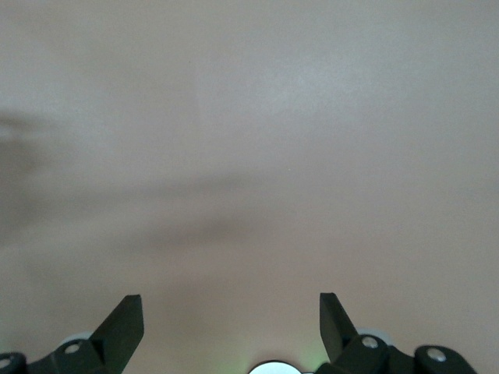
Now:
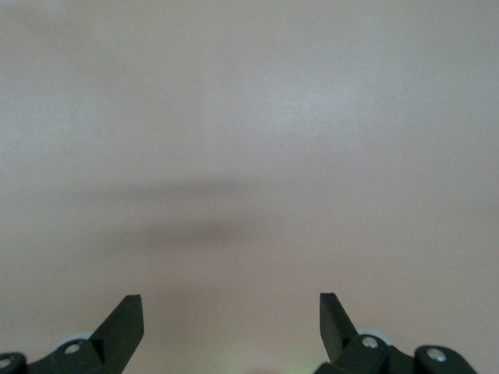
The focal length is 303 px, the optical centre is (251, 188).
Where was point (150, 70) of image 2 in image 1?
[139, 55]
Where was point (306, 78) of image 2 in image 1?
[300, 52]
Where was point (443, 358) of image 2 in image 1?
on the gripper
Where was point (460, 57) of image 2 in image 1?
[460, 18]
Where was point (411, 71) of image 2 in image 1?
[408, 37]
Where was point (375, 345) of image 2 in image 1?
on the gripper
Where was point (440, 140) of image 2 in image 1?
[442, 108]
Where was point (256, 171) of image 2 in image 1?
[254, 152]
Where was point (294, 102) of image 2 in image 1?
[288, 78]
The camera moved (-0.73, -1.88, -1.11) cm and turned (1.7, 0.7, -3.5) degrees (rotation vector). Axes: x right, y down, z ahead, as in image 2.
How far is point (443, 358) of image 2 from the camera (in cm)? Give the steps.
Match in image 1: it moves with the camera, so can't triangulate
Depth ≈ 9.2 cm
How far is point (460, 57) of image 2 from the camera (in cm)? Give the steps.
Match in image 1: (460, 18)
Lens distortion: small
With the camera's turn undone = (460, 18) rotated by (-1.7, -0.7, 3.5) degrees = (461, 44)
Shift in y = 44 − 57 = -13 px
Pixels from centre = 44 − 188 = -144 px
Depth = (focal length × move down − pixels from centre × move ahead) ÷ shift = (303 × (-1.88) − (-144) × (-1.11)) ÷ (-13) = (-569.64 − 159.84) ÷ (-13) = -729.48 ÷ (-13) = 56.1 cm
